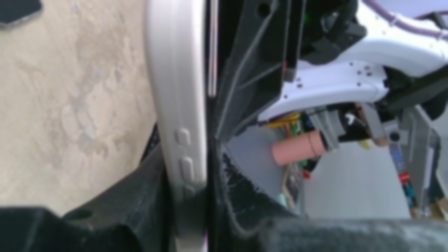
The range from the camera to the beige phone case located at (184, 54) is 0.069 m.
